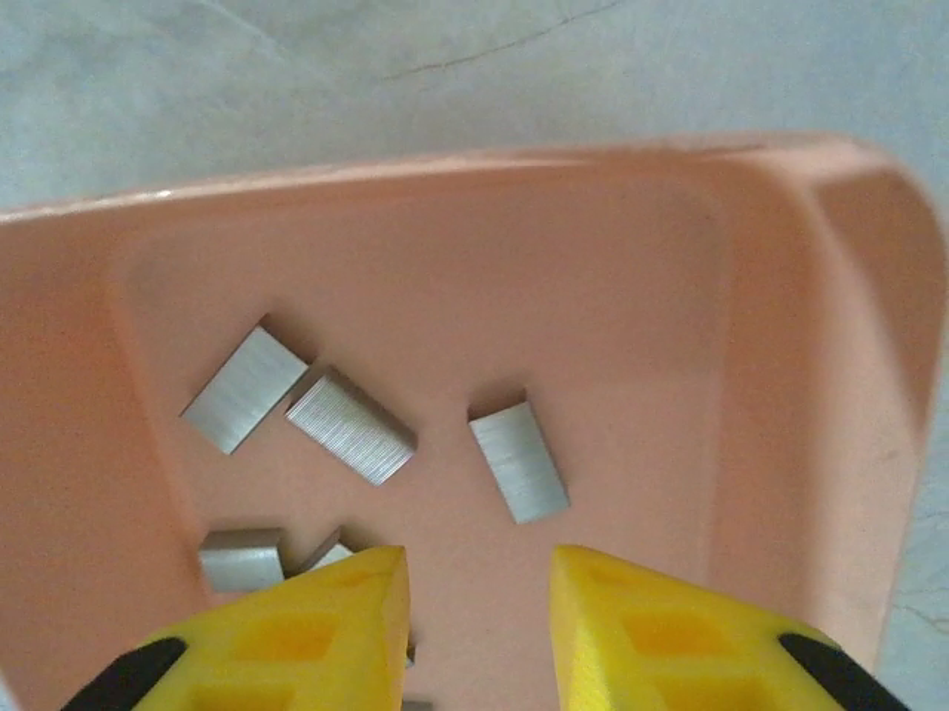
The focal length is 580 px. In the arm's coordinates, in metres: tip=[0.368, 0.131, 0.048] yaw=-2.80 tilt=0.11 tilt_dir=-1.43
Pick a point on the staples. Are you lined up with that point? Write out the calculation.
Staples: at (353, 427)
Where the gripper would land: (472, 472)
Offset right in the picture ≈ -0.023 m
Offset up in the picture ≈ 0.013 m
Picture right, in the arm's axes = (cos(yaw), sin(yaw)) = (cos(-2.80), sin(-2.80)) = (-0.942, -0.335)
Picture up, in the arm's axes = (-sin(yaw), cos(yaw)) = (0.335, -0.942)
Move = offset right × picture right + offset up × picture up = -0.023 × (-0.942, -0.335) + 0.013 × (0.335, -0.942) = (0.026, -0.005) m
Target = tip + move = (0.368, 0.131) + (0.026, -0.005) = (0.394, 0.126) m
Distance to move = √(0.026² + (-0.005)²) = 0.026 m
Lined up (within 0.02 m)? 0.026 ≥ 0.02, so no
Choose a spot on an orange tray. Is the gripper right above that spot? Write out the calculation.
Orange tray: at (794, 372)
Where the gripper would land: (472, 472)
Offset right in the picture ≈ 0.051 m
Offset up in the picture ≈ 0.030 m
Picture right, in the arm's axes = (cos(yaw), sin(yaw)) = (cos(-2.80), sin(-2.80)) = (-0.942, -0.335)
Picture up, in the arm's axes = (-sin(yaw), cos(yaw)) = (0.335, -0.942)
Move = offset right × picture right + offset up × picture up = 0.051 × (-0.942, -0.335) + 0.030 × (0.335, -0.942) = (-0.038, -0.045) m
Target = tip + move = (0.368, 0.131) + (-0.038, -0.045) = (0.330, 0.086) m
Distance to move = √((-0.038)² + (-0.045)²) = 0.059 m
Lined up (within 0.02 m)? 0.059 ≥ 0.02, so no
